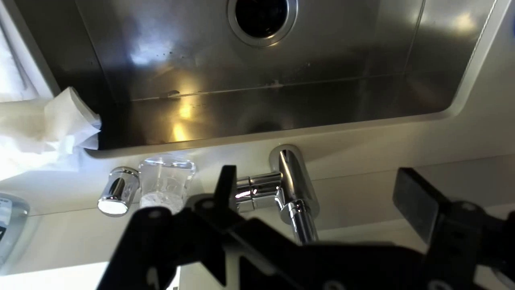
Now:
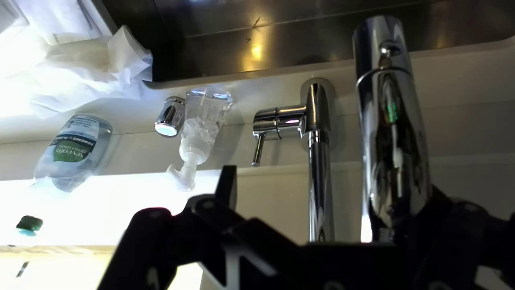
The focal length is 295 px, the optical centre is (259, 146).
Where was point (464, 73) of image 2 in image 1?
[412, 140]
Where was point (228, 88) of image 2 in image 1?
[191, 155]
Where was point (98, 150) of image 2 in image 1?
[8, 239]
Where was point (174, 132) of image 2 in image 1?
[123, 209]
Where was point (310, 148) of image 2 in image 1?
[292, 219]
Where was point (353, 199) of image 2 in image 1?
hidden
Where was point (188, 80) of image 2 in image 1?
[140, 148]
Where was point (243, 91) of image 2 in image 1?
[205, 159]
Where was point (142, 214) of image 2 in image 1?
on the gripper
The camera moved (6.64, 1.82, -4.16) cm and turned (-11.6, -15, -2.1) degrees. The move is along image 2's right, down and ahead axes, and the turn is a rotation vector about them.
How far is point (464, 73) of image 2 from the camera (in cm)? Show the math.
In image 1: (412, 140)
Lens distortion: small
Without the rotation = (412, 140) rotated by (11.6, 15, 2.1) degrees = (536, 80)
Parallax in x = 536 − 464 = 72 px
Pixels from centre = 536 − 259 = 277 px
Depth = (focal length × move right − pixels from centre × move ahead) ÷ parallax = (295 × 6.64 − 277 × (-4.16)) ÷ 72 = (1958.8 − (-1152.32)) ÷ 72 = 3111.12 ÷ 72 = 43.2 cm
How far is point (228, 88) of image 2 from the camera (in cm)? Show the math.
In image 1: (191, 155)
Lens distortion: small
Without the rotation = (191, 155) rotated by (11.6, 15, 2.1) degrees = (270, 94)
Parallax in x = 270 − 228 = 42 px
Pixels from centre = 270 − 259 = 11 px
Depth = (focal length × move right − pixels from centre × move ahead) ÷ parallax = (295 × 6.64 − 11 × (-4.16)) ÷ 42 = (1958.8 − (-45.76)) ÷ 42 = 2004.56 ÷ 42 = 47.7 cm
